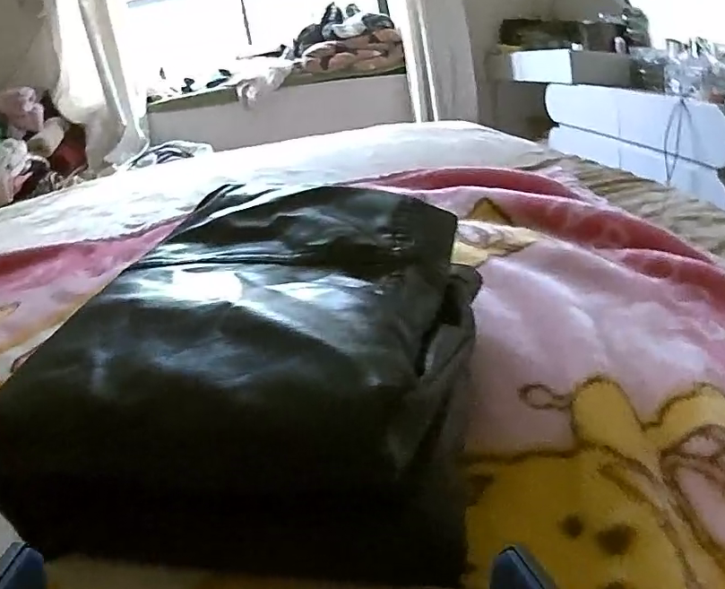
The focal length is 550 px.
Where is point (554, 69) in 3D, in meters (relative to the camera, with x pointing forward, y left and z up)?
(2.107, -0.831, 0.971)

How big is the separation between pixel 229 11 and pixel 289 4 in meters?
0.361

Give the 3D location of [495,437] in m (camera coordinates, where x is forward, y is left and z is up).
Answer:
(0.258, -0.066, -0.067)

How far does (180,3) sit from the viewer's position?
2956 millimetres

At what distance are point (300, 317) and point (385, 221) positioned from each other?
141 mm

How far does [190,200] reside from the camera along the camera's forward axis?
102.7 cm

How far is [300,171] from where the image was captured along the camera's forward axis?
3.625 feet

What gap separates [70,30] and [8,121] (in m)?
0.682

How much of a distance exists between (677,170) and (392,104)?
1707 mm

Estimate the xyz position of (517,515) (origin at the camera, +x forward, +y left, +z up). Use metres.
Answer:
(0.209, -0.067, -0.087)

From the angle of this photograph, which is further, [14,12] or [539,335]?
[14,12]

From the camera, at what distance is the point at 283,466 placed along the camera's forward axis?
6.10 inches

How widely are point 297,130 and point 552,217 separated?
8.141 feet

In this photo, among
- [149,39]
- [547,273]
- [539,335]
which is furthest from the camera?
[149,39]

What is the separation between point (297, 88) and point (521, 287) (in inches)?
103.44

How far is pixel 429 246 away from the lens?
30.6cm

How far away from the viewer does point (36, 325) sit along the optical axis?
0.497m

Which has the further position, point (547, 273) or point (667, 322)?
point (547, 273)

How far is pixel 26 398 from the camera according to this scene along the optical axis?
0.636 feet

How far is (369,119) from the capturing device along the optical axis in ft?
9.378

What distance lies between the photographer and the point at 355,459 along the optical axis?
0.148 metres

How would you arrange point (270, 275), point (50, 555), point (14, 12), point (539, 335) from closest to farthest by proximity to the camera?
point (50, 555), point (270, 275), point (539, 335), point (14, 12)

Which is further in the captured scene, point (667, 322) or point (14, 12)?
point (14, 12)
